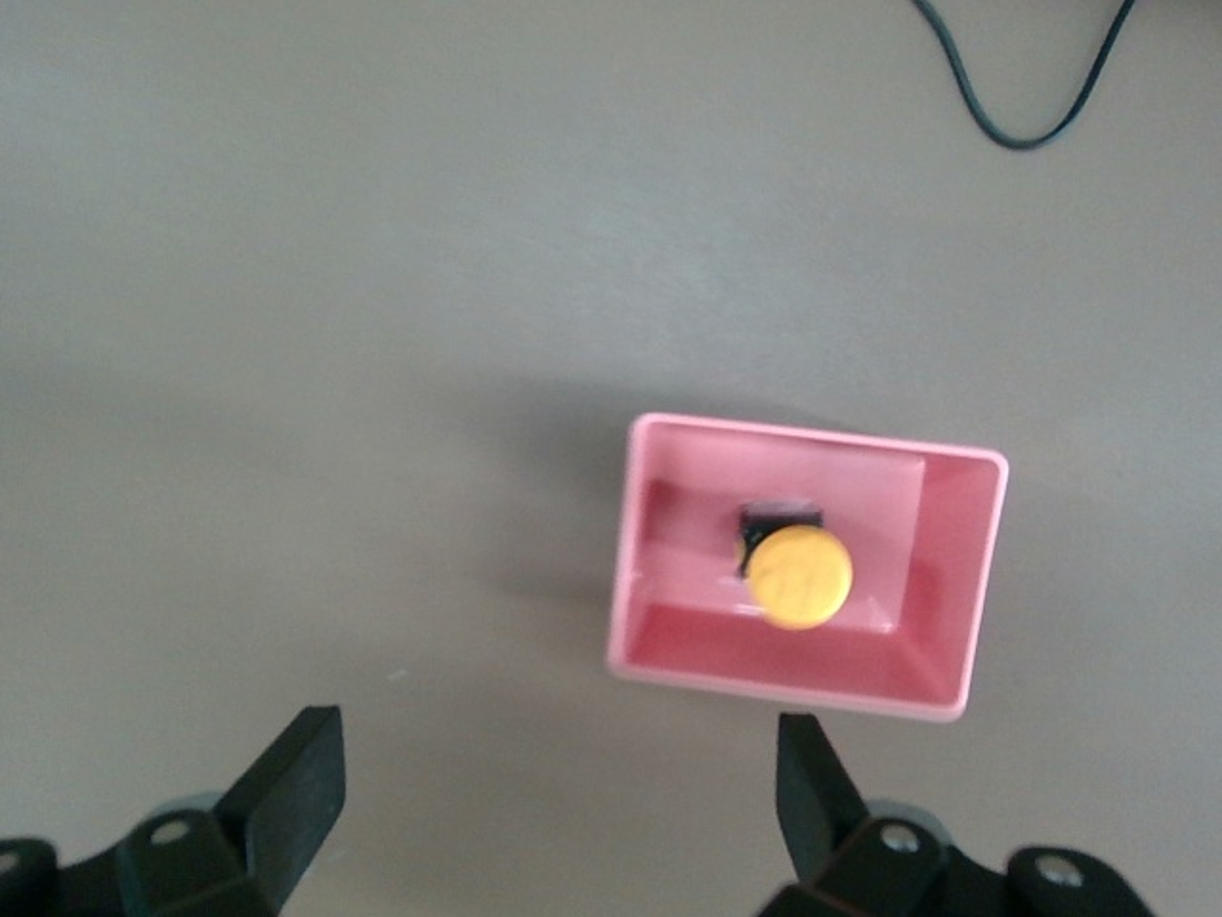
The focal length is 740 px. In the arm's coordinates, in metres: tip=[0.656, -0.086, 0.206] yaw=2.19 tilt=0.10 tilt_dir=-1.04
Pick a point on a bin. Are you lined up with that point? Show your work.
Bin: at (659, 575)
Where the gripper would land: (619, 572)
Gap right in the picture ~ 0.015 m
Gap up in the picture ~ -0.019 m
Picture right, in the arm's axes = (cos(yaw), sin(yaw)) = (cos(2.19), sin(2.19)) = (-0.580, 0.814)
Picture up, in the arm's axes = (-sin(yaw), cos(yaw)) = (-0.814, -0.580)
Move = gap right * picture right + gap up * picture up = 0.015 * (-0.580, 0.814) + (-0.019) * (-0.814, -0.580) = (0.007, 0.023) m
New position = tip + move = (0.656, -0.086) + (0.007, 0.023) = (0.663, -0.063) m
Distance to move = sqrt(0.007**2 + 0.023**2) = 0.024 m
Lined up (within 0.02 m)? 0.024 >= 0.02, so no
